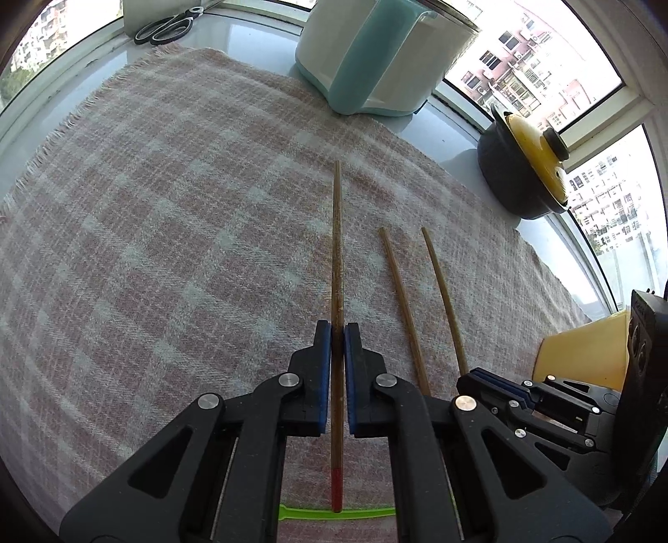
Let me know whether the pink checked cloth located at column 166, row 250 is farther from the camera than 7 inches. No.
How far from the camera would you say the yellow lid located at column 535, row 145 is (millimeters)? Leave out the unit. 218
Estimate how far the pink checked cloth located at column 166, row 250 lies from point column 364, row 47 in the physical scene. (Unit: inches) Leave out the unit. 7.6
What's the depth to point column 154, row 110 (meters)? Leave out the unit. 0.153
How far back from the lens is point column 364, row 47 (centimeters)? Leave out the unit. 13.0
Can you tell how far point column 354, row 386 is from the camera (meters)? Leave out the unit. 0.079
